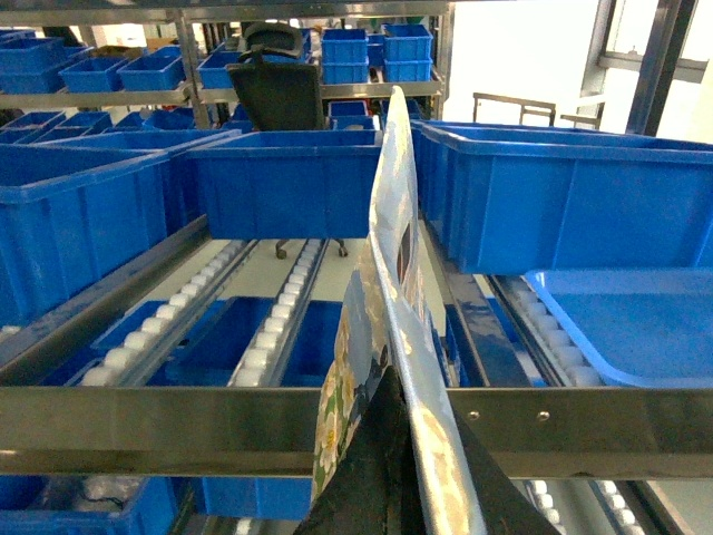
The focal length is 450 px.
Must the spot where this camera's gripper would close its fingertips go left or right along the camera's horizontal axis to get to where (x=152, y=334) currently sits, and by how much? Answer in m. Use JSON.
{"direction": "left", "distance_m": 0.251}

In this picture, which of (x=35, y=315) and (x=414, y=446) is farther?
(x=35, y=315)

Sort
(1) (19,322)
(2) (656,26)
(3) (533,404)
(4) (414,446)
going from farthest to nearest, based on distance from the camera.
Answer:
(2) (656,26) > (1) (19,322) > (3) (533,404) > (4) (414,446)

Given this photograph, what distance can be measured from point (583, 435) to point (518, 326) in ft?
0.58

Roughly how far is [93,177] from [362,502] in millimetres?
595

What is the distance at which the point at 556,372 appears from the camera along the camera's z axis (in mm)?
407

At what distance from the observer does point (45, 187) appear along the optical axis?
464 millimetres

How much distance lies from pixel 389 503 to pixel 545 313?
480mm

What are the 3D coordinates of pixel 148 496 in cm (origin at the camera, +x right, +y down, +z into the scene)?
(-36.6, 36.9, 74.8)

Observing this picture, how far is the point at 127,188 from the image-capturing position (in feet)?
2.05

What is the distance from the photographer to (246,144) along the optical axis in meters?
0.97

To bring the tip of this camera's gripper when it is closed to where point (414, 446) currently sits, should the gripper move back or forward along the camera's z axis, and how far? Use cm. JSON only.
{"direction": "back", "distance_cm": 2.9}

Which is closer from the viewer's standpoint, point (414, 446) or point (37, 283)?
point (414, 446)

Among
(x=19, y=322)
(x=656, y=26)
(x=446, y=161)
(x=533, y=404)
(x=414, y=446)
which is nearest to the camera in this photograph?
(x=414, y=446)

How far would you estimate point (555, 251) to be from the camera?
20.75 inches

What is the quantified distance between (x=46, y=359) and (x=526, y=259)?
51.9cm

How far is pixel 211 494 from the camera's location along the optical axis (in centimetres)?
83.9

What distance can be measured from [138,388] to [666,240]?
581mm

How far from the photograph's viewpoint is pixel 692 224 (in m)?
0.53

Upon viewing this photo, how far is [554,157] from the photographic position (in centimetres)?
48.5

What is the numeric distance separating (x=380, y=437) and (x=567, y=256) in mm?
520

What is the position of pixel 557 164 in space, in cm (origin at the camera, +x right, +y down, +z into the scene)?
(20.9, -12.4, 48.7)

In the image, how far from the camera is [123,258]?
621mm

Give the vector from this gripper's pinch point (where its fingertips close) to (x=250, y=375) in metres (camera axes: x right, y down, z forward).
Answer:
(-0.119, 0.070, 0.322)

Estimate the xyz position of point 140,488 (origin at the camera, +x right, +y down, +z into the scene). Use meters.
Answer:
(-0.370, 0.347, 0.729)

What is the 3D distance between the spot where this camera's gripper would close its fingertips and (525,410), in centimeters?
27.1

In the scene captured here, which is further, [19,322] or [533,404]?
[19,322]
